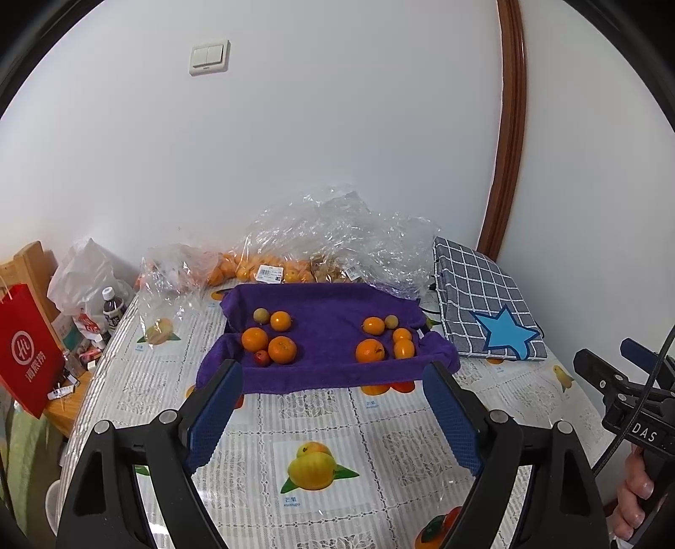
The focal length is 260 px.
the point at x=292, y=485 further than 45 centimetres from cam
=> No
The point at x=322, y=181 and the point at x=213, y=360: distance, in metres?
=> About 0.457 metres.
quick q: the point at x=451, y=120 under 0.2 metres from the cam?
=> No
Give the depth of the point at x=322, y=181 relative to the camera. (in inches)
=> Maybe 22.5 inches.
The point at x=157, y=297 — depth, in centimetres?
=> Maybe 40.0 centimetres.
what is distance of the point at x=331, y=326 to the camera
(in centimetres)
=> Looks like 44.7 centimetres.
